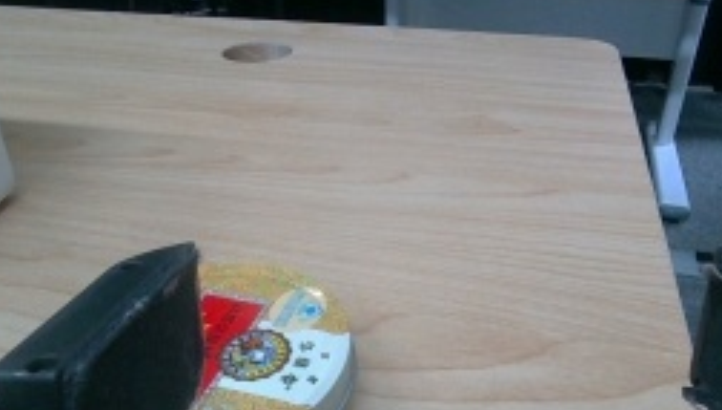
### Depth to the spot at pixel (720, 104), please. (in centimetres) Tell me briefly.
The depth of the spot at pixel (720, 104) is 184.8 centimetres.

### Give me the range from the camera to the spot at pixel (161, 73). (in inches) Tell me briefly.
From the viewpoint of this photo, the spot at pixel (161, 73) is 16.5 inches away.

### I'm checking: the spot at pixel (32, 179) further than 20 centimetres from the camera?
Yes.

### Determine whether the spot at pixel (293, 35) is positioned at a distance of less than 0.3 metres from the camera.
No.

